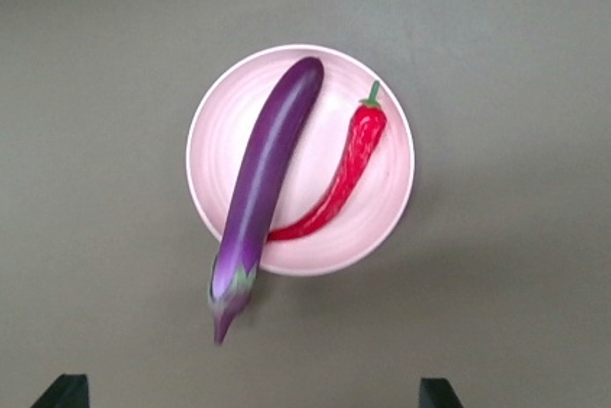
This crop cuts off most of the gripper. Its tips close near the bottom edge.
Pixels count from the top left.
Q1. Relative to the gripper, where exactly is the red chili pepper: left/right, above/below, ahead/behind in centimeters?
A1. 5.3 centimeters right, 3.3 centimeters up and 31.9 centimeters forward

Q2. How far forward along the gripper's pointing direction does the purple eggplant sit relative to the gripper's fingertips in centimeters?
A2. 30.4 centimeters

Q3. Work out where to send the fingers, relative to themselves, to reach the pale pink plate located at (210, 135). (in centimeters)
A3. 6.3 centimeters left, 7.0 centimeters up and 34.2 centimeters forward

